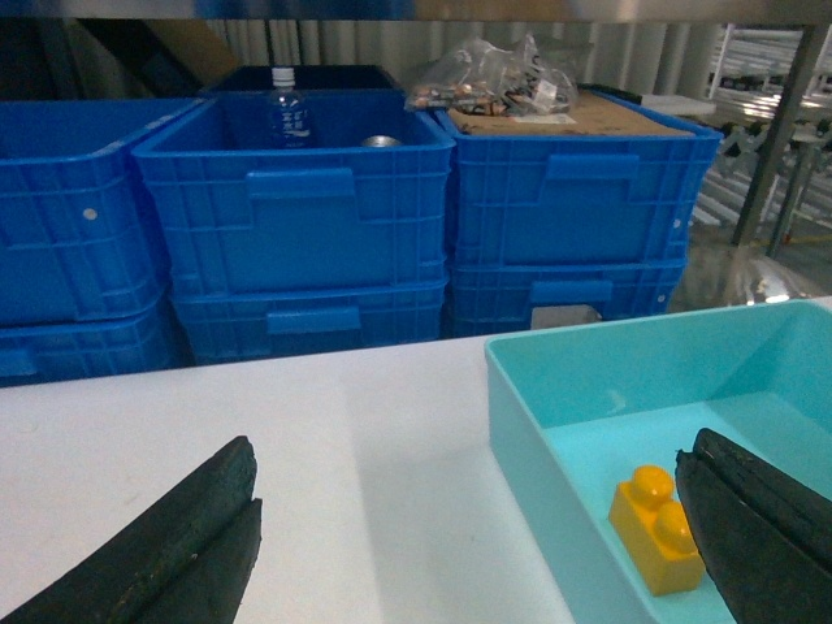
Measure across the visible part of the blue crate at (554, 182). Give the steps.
True span ≈ 29.7 cm
Opposite edges: (455, 186), (702, 177)
Span in the image = √((702 - 455)² + (186 - 177)²) = 247 px
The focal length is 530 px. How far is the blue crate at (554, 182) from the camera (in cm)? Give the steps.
Depth = focal length × true span / span in the image = 530 × 29.7 / 247 = 63.7 cm
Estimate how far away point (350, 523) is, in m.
0.38
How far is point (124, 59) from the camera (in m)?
1.16
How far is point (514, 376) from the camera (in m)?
0.42
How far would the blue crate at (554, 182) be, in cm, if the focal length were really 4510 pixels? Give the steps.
Depth = focal length × true span / span in the image = 4510 × 29.7 / 247 = 542.3 cm
